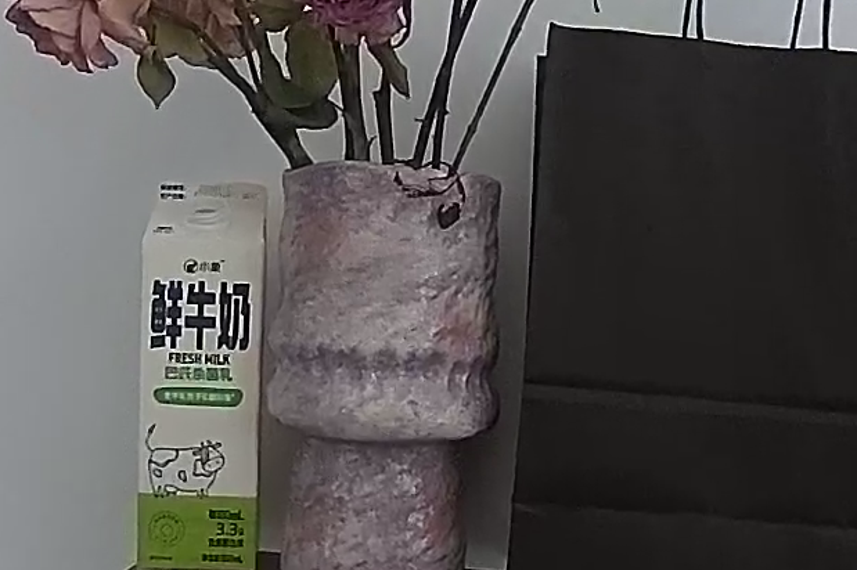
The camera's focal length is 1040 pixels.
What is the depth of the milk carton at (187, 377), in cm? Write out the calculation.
Actual span ≈ 7.0 cm
Edges: (140, 377), (259, 379)
Apparent span = √((259 - 140)² + (379 - 377)²) = 119 px
Distance = focal length · actual span / apparent span = 1040 · 7.0 / 119 = 61.2 cm
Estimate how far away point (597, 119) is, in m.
0.535
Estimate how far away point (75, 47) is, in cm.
45.8
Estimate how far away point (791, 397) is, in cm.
52.6
